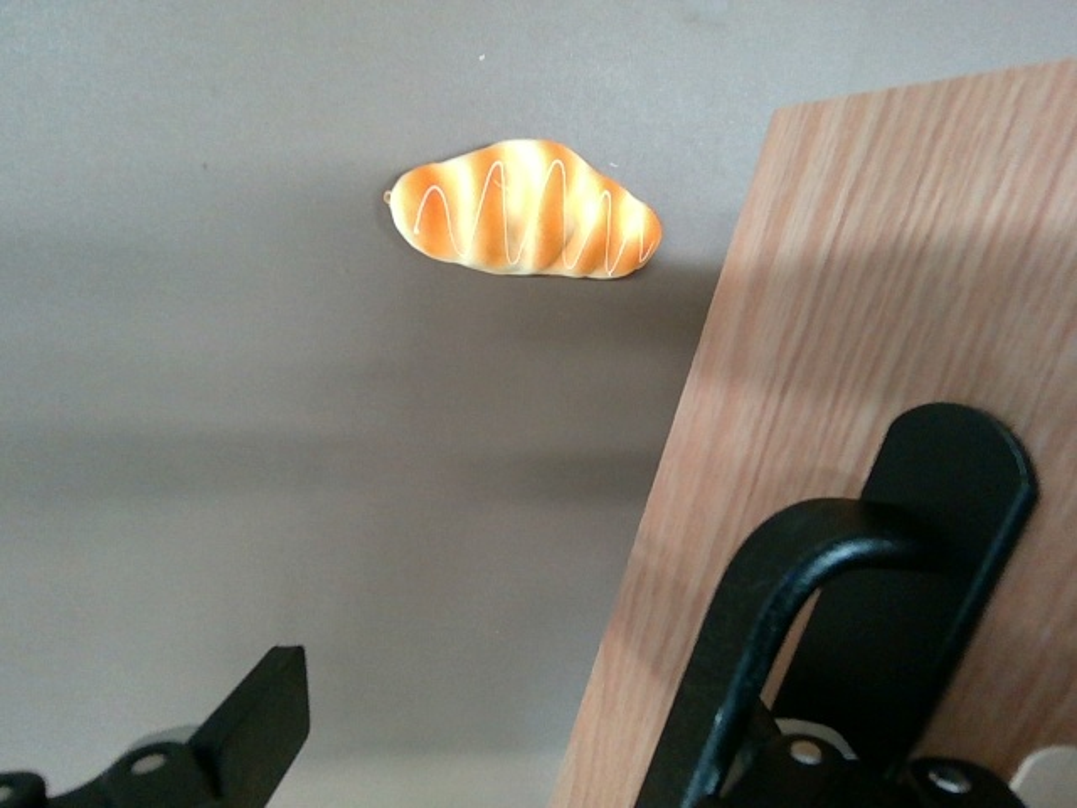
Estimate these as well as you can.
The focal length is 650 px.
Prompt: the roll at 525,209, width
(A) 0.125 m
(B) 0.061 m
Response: B

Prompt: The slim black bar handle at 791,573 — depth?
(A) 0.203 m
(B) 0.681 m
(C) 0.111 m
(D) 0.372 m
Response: C

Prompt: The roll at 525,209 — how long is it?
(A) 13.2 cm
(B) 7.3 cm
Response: A

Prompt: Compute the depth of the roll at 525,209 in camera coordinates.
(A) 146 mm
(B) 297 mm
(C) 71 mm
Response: B

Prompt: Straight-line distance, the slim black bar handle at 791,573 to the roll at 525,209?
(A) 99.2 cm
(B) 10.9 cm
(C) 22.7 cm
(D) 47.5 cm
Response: C

